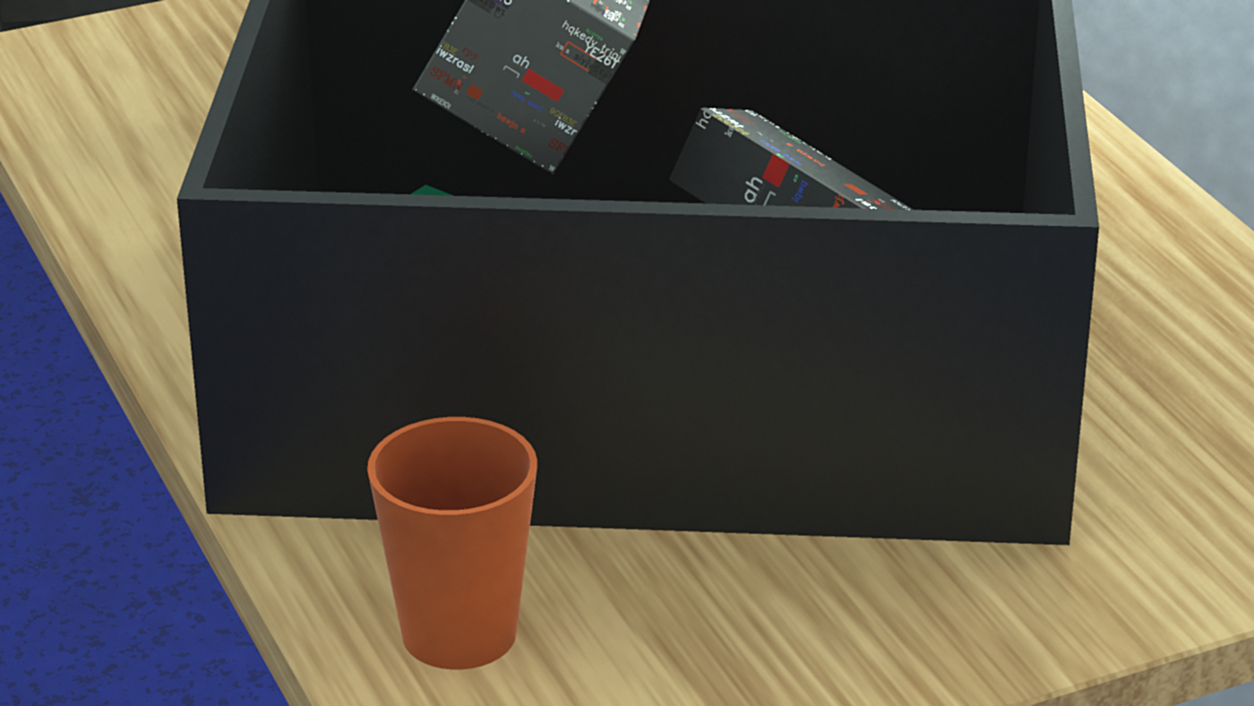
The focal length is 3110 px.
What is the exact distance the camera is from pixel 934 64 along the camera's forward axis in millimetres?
1622

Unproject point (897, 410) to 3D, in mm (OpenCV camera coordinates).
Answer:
(121, 26, 1393)

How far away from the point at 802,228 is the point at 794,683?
7.73 inches

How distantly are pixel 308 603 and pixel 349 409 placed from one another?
0.295 feet

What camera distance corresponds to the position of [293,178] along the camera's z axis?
1605mm

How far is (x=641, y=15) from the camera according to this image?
1501mm

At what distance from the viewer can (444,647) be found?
1345 mm

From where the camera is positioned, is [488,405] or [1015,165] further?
[1015,165]

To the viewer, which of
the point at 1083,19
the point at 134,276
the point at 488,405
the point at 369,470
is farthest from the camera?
the point at 1083,19

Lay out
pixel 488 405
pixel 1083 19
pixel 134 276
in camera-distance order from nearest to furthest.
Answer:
pixel 488 405 < pixel 134 276 < pixel 1083 19

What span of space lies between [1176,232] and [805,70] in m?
0.219

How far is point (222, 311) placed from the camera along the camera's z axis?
1.387 meters

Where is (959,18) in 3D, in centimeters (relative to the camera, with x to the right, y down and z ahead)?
(17.2, -17.3, 160.7)

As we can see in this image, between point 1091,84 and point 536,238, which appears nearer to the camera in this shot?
point 536,238

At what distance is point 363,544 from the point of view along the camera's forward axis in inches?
56.28

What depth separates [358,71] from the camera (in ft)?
5.402

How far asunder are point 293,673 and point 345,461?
4.59 inches

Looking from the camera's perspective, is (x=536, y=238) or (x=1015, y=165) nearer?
(x=536, y=238)

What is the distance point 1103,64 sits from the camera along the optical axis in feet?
6.648

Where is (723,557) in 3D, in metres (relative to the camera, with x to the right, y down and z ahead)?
(0.044, 0.093, 1.420)

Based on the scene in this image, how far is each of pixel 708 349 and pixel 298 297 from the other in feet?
0.601

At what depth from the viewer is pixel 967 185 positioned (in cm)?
166.1

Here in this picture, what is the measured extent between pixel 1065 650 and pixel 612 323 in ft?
0.805
